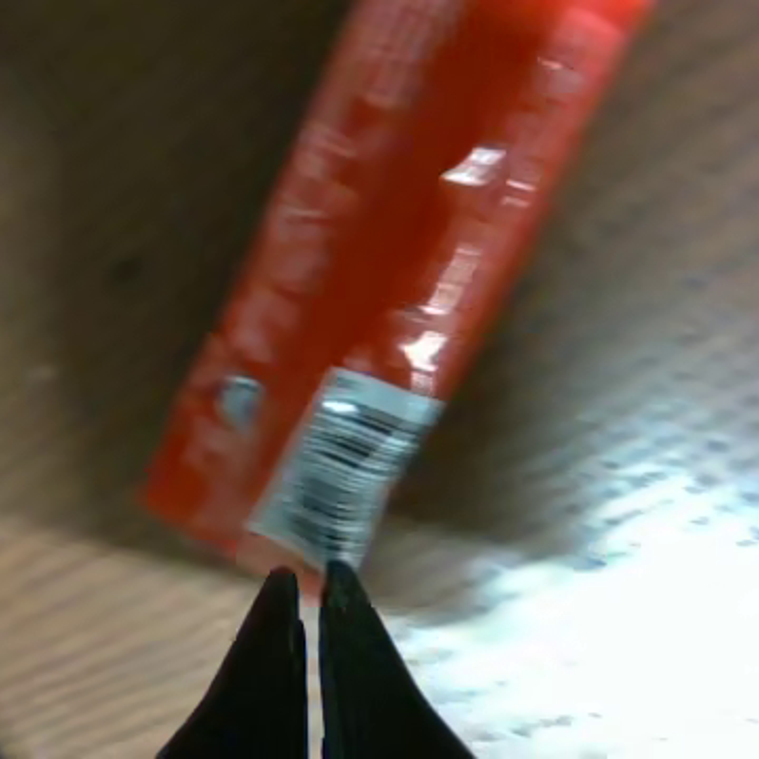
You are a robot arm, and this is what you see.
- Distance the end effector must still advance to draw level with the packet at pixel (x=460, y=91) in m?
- 0.008 m
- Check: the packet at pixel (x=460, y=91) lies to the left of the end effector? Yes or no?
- no
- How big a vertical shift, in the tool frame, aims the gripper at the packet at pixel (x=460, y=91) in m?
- up by 0.068 m
